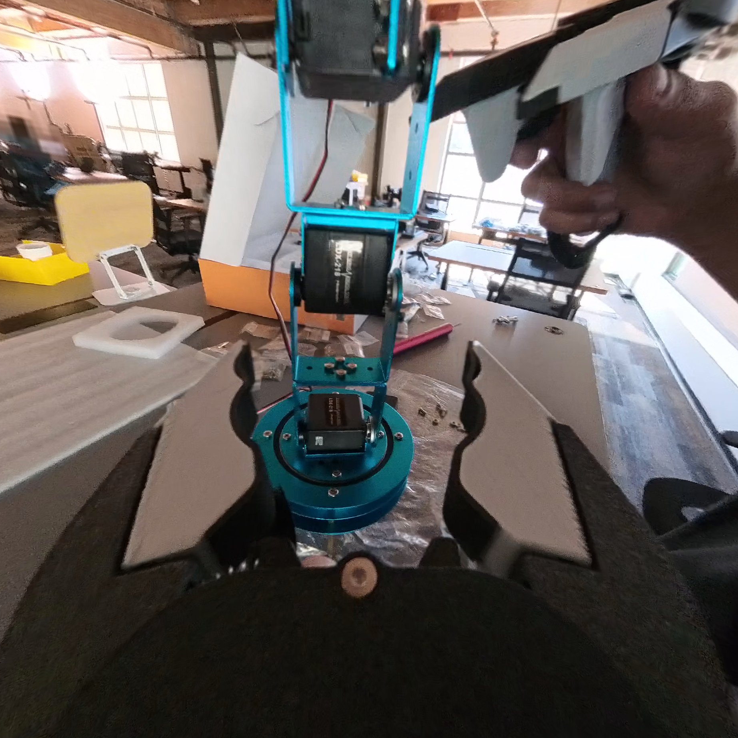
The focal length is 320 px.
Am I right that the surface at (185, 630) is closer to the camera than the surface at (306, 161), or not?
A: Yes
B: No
A
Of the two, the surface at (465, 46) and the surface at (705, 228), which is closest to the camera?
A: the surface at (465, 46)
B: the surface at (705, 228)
B
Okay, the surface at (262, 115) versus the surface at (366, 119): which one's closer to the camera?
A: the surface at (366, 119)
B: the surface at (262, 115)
B
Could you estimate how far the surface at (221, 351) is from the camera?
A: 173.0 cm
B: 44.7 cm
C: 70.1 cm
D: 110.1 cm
B
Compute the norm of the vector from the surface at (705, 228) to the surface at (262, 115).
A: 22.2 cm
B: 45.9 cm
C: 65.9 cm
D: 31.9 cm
B
